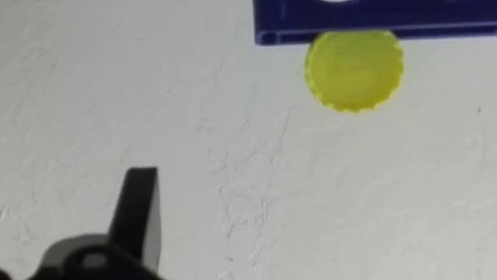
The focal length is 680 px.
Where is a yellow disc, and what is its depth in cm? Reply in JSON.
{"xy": [354, 71], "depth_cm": 21.6}
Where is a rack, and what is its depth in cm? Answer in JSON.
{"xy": [490, 15], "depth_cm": 20.4}
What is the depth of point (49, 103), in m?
0.32
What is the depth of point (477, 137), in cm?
49.8
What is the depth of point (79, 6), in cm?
33.7
